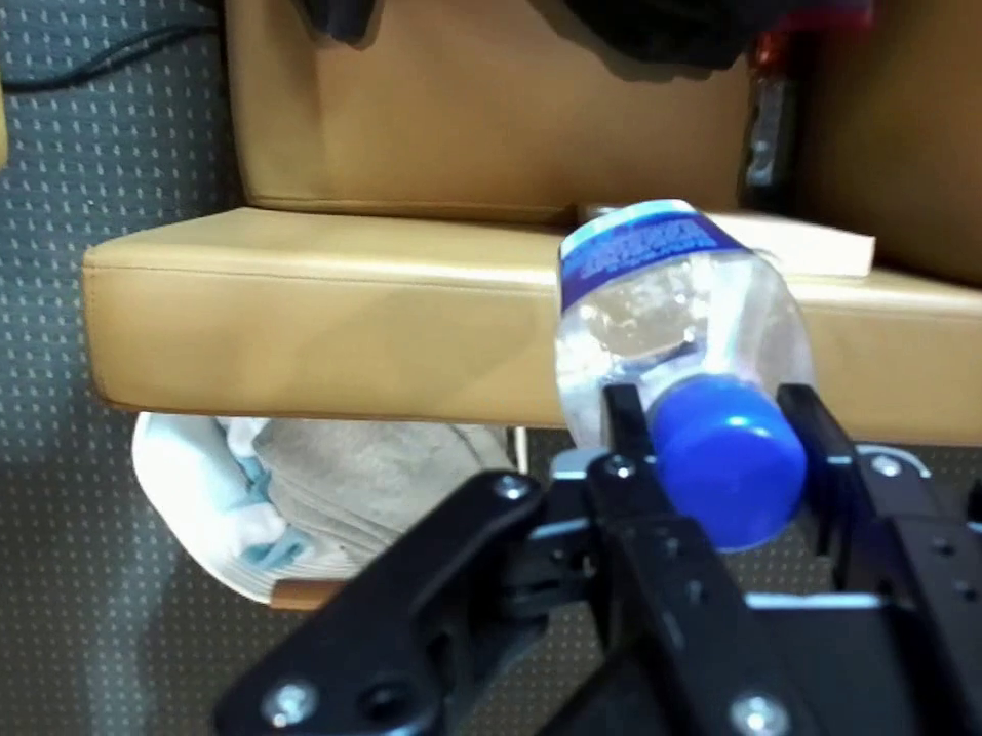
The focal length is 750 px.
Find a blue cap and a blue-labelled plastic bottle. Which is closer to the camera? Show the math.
Blue cap: pixel (733, 469), depth: about 14.6 cm
Blue-labelled plastic bottle: pixel (676, 316), depth: about 17.9 cm
Compare the depths: 14.6 < 17.9
Closer: blue cap
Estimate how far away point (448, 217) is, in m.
0.658
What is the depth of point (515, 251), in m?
0.513
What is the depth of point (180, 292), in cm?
43.9
